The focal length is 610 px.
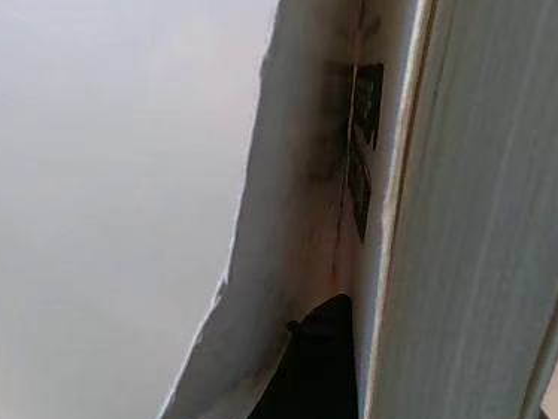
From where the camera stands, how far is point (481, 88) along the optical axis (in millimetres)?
54

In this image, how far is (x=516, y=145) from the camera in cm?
5.5

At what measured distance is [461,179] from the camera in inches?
2.22

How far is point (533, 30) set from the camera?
2.05 inches

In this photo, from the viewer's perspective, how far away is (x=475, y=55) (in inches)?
2.10

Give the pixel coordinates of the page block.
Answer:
[503,221]

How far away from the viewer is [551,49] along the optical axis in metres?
0.05

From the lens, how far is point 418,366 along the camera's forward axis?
0.06 m
